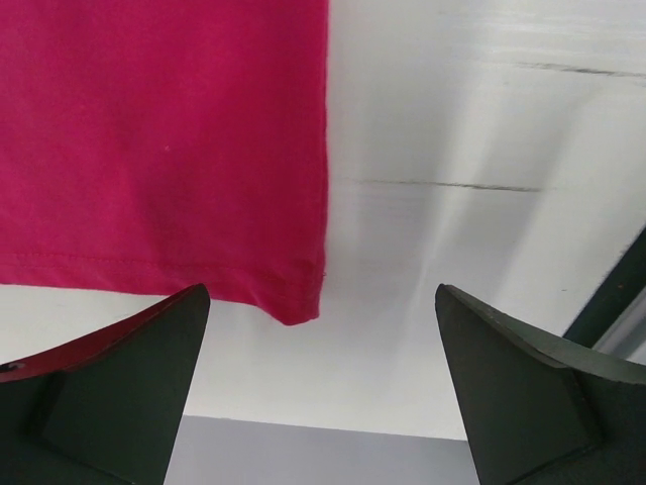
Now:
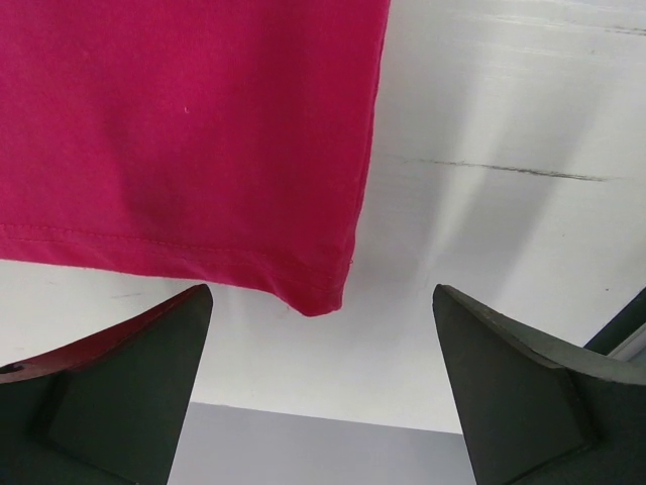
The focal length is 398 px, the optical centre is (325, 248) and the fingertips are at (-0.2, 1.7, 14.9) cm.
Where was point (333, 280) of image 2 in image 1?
[308, 291]
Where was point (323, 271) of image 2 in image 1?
[298, 283]
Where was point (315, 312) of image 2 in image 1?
[294, 322]
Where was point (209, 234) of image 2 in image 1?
[196, 254]
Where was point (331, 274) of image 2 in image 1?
[305, 286]
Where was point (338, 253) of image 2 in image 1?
[310, 266]
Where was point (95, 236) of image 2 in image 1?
[96, 261]
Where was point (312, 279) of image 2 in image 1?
[289, 291]
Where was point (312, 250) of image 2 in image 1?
[286, 264]
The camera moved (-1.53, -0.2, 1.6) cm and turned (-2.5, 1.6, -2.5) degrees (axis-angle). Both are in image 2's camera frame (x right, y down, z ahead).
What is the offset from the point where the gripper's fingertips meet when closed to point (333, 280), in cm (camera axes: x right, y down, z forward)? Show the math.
In image 1: (308, 291)
Lens distortion: small
Without the rotation = (308, 291) rotated by (2.5, -1.6, 2.5) degrees = (295, 273)
Disparity in x = 295 - 333 = -38 px
Pixels from centre = 295 - 325 = -30 px
Depth = (focal length * move right - pixels from centre * move ahead) / disparity = (398 * (-1.53) - (-30) * 1.6) / (-38) = (-608.94 - (-48)) / (-38) = -560.94 / (-38) = 14.8 cm
Right of the camera = (x - centre x) * depth / focal length = (333 - 325) * 14.8 / 398 = 0.3 cm
Down from the camera = (y - centre y) * depth / focal length = (280 - 248) * 14.8 / 398 = 1.2 cm
Offset = (right, down, depth) - fingertips = (0.3, 1.2, 14.8) - (-0.2, 1.7, 14.9) = (0.5, -0.5, -0.1) cm
Would closing now pinch that exact spot? yes
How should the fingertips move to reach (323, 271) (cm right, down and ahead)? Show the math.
In image 1: (298, 283)
Lens distortion: small
Without the rotation = (298, 283) rotated by (2.5, -1.6, 2.5) degrees = (286, 264)
Disparity in x = 286 - 323 = -37 px
Pixels from centre = 286 - 325 = -39 px
Depth = (focal length * move right - pixels from centre * move ahead) / disparity = (398 * (-1.53) - (-39) * 1.6) / (-37) = (-608.94 - (-62.4)) / (-37) = -546.54 / (-37) = 14.8 cm
Right of the camera = (x - centre x) * depth / focal length = (323 - 325) * 14.8 / 398 = -0.1 cm
Down from the camera = (y - centre y) * depth / focal length = (271 - 248) * 14.8 / 398 = 0.9 cm
Offset = (right, down, depth) - fingertips = (-0.1, 0.9, 14.8) - (-0.2, 1.7, 14.9) = (0.1, -0.8, -0.1) cm
Would closing now pinch that exact spot? maybe
